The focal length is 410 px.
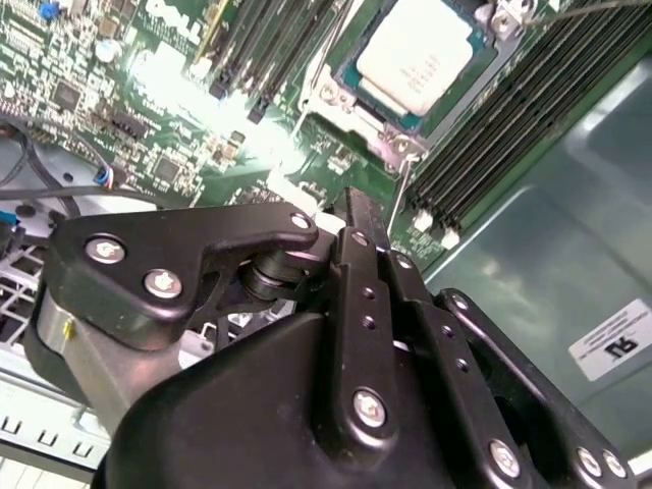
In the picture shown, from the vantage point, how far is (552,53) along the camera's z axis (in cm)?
19.1

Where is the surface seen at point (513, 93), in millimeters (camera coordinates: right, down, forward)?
(95, -74, 200)

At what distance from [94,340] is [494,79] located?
0.20 m

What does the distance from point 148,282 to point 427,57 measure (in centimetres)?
16.7

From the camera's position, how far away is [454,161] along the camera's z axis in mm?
220

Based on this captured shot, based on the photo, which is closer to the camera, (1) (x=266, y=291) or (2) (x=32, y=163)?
(1) (x=266, y=291)

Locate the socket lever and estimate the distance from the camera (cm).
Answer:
(397, 194), 22.7 cm

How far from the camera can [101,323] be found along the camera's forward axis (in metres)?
0.07

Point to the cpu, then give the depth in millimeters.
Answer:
(422, 52), 185 millimeters

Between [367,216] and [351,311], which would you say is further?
[367,216]

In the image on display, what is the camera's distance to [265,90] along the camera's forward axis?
0.645 feet

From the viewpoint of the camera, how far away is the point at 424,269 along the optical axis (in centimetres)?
26.0

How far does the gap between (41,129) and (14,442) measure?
0.17m

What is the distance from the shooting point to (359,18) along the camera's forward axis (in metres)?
0.18

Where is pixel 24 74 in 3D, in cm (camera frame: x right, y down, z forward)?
(-14.9, -8.3, 19.8)

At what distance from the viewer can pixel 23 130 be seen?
201 millimetres

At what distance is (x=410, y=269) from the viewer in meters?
0.13

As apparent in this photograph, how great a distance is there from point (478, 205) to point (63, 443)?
26.8 cm
